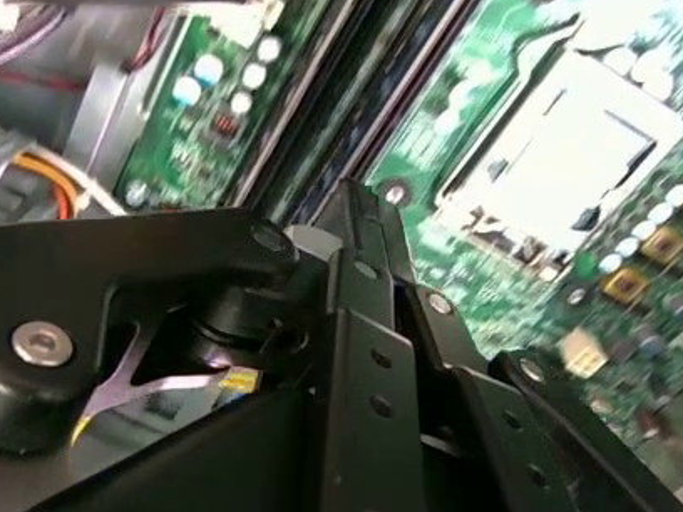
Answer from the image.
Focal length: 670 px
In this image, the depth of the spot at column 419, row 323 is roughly 12 centimeters.
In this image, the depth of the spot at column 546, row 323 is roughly 24 centimeters.
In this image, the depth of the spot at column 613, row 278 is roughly 22 centimeters.
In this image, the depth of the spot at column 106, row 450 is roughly 28 centimeters.
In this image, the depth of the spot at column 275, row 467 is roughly 7 centimeters.
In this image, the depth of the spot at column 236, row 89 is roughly 19 centimeters.
